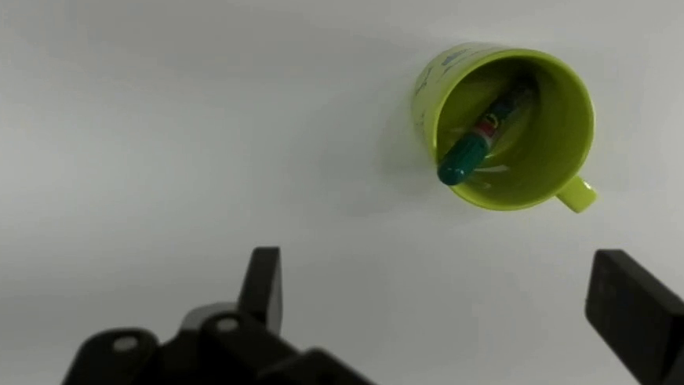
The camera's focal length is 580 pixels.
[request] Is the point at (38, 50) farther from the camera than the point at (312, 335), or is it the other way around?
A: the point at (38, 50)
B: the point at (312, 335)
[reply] B
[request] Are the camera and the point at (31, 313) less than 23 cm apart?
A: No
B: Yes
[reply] A
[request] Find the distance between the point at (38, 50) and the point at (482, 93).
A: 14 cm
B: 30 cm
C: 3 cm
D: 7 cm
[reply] B
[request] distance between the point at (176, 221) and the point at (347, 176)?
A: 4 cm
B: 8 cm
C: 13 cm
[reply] C
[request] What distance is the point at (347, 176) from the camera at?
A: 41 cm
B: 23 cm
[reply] A
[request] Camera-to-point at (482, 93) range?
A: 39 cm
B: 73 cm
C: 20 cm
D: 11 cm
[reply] A
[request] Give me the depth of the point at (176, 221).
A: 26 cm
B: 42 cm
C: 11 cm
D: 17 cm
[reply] B
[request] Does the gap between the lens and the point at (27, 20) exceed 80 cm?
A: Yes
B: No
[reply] B
